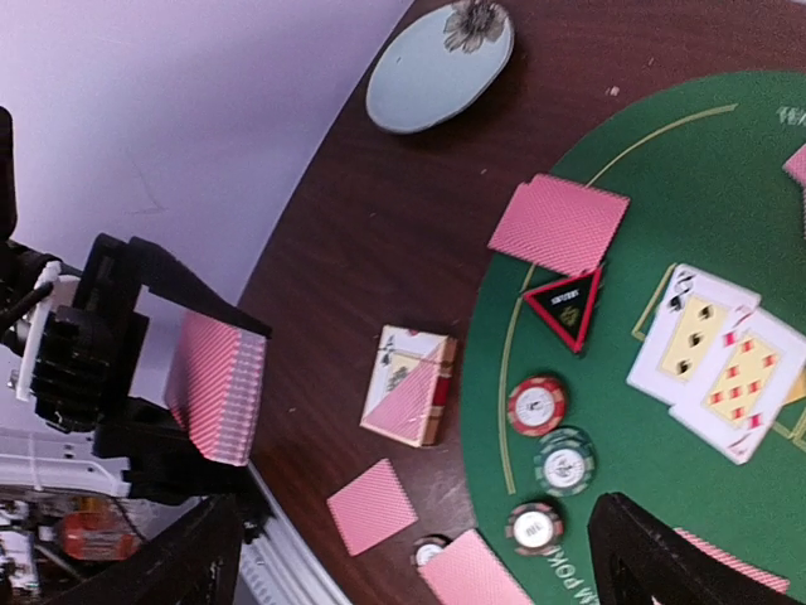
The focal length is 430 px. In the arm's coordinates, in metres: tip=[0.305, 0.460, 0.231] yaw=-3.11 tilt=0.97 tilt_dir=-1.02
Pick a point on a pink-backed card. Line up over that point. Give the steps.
Pink-backed card: pixel (558, 226)
Where the gripper would land: (602, 473)
Error right in the picture ~ -0.005 m
Error up in the picture ~ 0.182 m
Picture right, in the arm's axes = (cos(yaw), sin(yaw)) = (cos(-3.11), sin(-3.11)) = (-1.000, -0.032)
Picture up, in the arm's axes = (-sin(yaw), cos(yaw)) = (0.032, -1.000)
Move = error right * picture right + error up * picture up = -0.005 * (-1.000, -0.032) + 0.182 * (0.032, -1.000) = (0.011, -0.182) m
Goal = tip + move = (0.305, 0.460) + (0.011, -0.182) = (0.316, 0.278) m
Length of the move = sqrt(0.011**2 + (-0.182)**2) = 0.182 m
Already lined up (within 0.02 m)? 0.182 >= 0.02, so no
